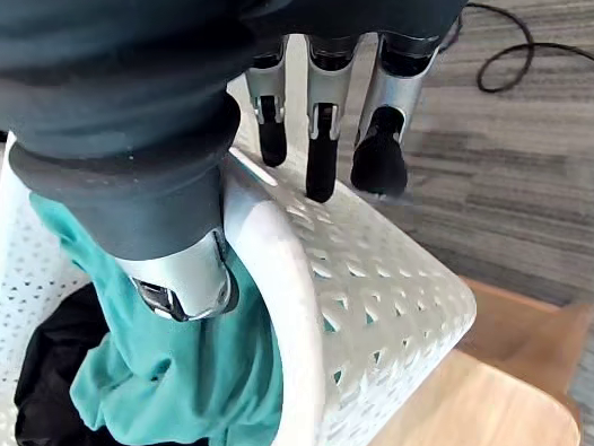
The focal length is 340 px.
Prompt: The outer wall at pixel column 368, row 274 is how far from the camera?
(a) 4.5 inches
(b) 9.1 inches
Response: a

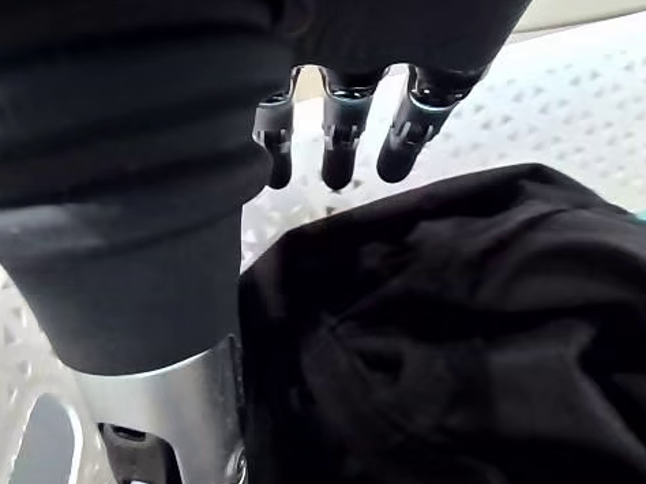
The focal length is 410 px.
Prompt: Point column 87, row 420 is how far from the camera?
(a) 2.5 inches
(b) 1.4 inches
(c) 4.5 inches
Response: c

